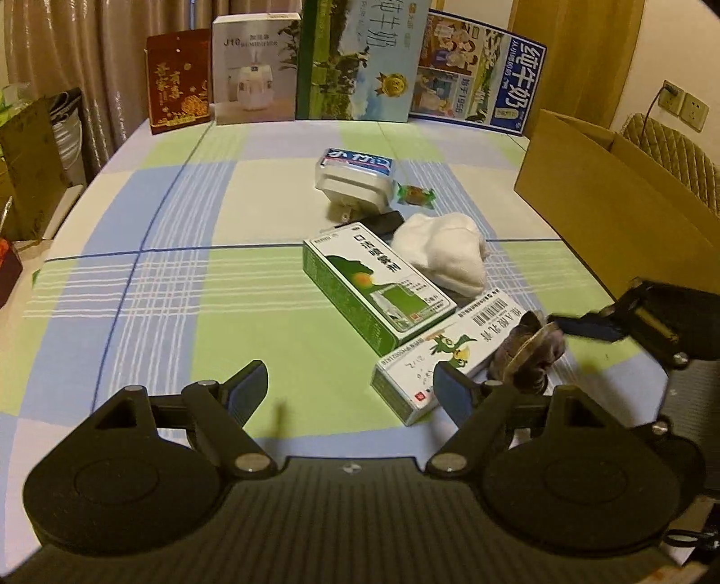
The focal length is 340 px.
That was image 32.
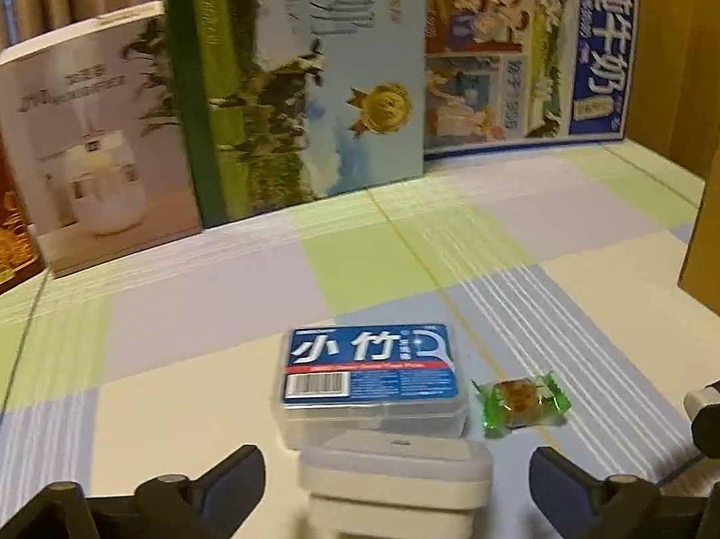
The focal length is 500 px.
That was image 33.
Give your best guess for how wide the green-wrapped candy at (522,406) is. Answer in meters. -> around 0.023 m
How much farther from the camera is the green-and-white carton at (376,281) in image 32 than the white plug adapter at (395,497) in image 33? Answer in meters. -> 0.084 m
